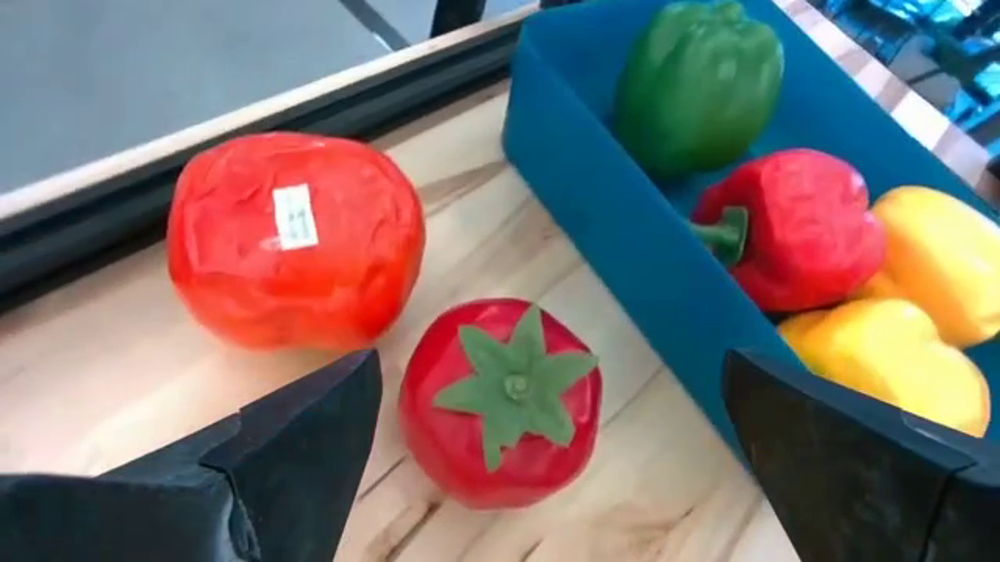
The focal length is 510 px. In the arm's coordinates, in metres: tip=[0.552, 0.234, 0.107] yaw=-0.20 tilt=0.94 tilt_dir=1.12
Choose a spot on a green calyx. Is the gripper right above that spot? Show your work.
Green calyx: at (500, 397)
Spot straight below the gripper: (500, 421)
Error right in the picture ~ 0.000 m
Error up in the picture ~ 0.006 m
Picture right, in the arm's axes = (cos(yaw), sin(yaw)) = (cos(-0.20), sin(-0.20)) = (0.980, -0.199)
Picture up, in the arm's axes = (-sin(yaw), cos(yaw)) = (0.199, 0.980)
Move = error right * picture right + error up * picture up = 0.000 * (0.980, -0.199) + 0.006 * (0.199, 0.980) = (0.001, 0.006) m
New position = tip + move = (0.552, 0.234) + (0.001, 0.006) = (0.553, 0.240) m
Length of the move = sqrt(0.001**2 + 0.006**2) = 0.006 m
Lined up (within 0.02 m)? 0.006 < 0.02, so yes
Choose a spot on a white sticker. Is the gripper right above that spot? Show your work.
White sticker: at (299, 234)
Spot straight below the gripper: (500, 421)
Error right in the picture ~ -0.062 m
Error up in the picture ~ 0.049 m
Picture right, in the arm's axes = (cos(yaw), sin(yaw)) = (cos(-0.20), sin(-0.20)) = (0.980, -0.199)
Picture up, in the arm's axes = (-sin(yaw), cos(yaw)) = (0.199, 0.980)
Move = error right * picture right + error up * picture up = -0.062 * (0.980, -0.199) + 0.049 * (0.199, 0.980) = (-0.051, 0.060) m
New position = tip + move = (0.552, 0.234) + (-0.051, 0.060) = (0.501, 0.294) m
Length of the move = sqrt((-0.051)**2 + 0.060**2) = 0.079 m
Lined up (within 0.02 m)? 0.079 >= 0.02, so no
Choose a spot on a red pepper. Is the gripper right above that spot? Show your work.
Red pepper: at (797, 227)
Spot straight below the gripper: (500, 421)
Error right in the picture ~ 0.123 m
Error up in the picture ~ 0.086 m
Picture right, in the arm's axes = (cos(yaw), sin(yaw)) = (cos(-0.20), sin(-0.20)) = (0.980, -0.199)
Picture up, in the arm's axes = (-sin(yaw), cos(yaw)) = (0.199, 0.980)
Move = error right * picture right + error up * picture up = 0.123 * (0.980, -0.199) + 0.086 * (0.199, 0.980) = (0.138, 0.060) m
New position = tip + move = (0.552, 0.234) + (0.138, 0.060) = (0.690, 0.294) m
Length of the move = sqrt(0.138**2 + 0.060**2) = 0.150 m
Lined up (within 0.02 m)? 0.150 >= 0.02, so no
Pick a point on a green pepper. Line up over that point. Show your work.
Green pepper: at (696, 78)
Spot straight below the gripper: (500, 421)
Error right in the picture ~ 0.089 m
Error up in the picture ~ 0.163 m
Picture right, in the arm's axes = (cos(yaw), sin(yaw)) = (cos(-0.20), sin(-0.20)) = (0.980, -0.199)
Picture up, in the arm's axes = (-sin(yaw), cos(yaw)) = (0.199, 0.980)
Move = error right * picture right + error up * picture up = 0.089 * (0.980, -0.199) + 0.163 * (0.199, 0.980) = (0.120, 0.142) m
New position = tip + move = (0.552, 0.234) + (0.120, 0.142) = (0.672, 0.376) m
Length of the move = sqrt(0.120**2 + 0.142**2) = 0.186 m
Lined up before the move (within 0.02 m)? 0.186 >= 0.02, so no
